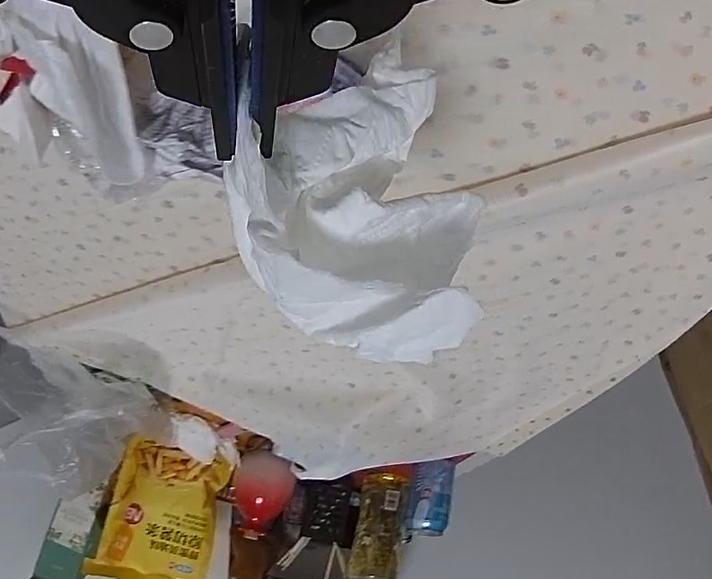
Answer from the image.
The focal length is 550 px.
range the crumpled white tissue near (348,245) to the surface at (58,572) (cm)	103
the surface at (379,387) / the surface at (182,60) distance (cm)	52
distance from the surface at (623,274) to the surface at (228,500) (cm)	79
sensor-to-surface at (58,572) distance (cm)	83
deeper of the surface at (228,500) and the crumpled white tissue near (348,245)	surface at (228,500)
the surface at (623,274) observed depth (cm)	38
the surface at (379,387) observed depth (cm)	58
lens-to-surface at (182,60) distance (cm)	8
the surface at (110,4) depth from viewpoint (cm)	6
